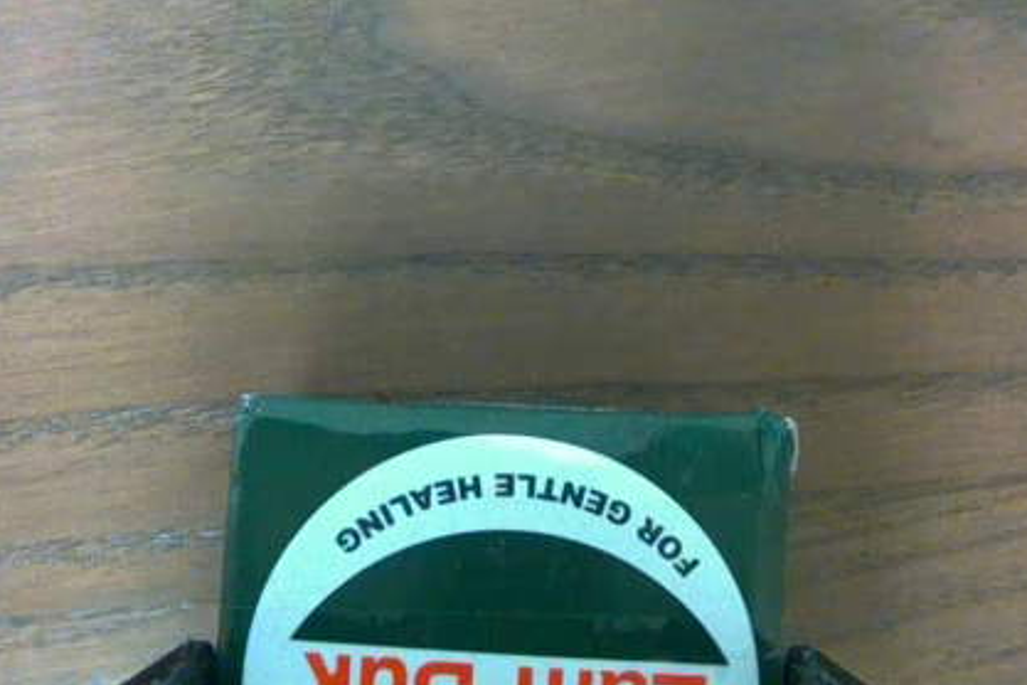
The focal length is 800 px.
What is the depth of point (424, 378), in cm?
11.2
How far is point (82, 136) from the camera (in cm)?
11.3
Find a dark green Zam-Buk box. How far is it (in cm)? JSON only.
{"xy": [501, 597], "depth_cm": 8.5}
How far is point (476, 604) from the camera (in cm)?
8.5
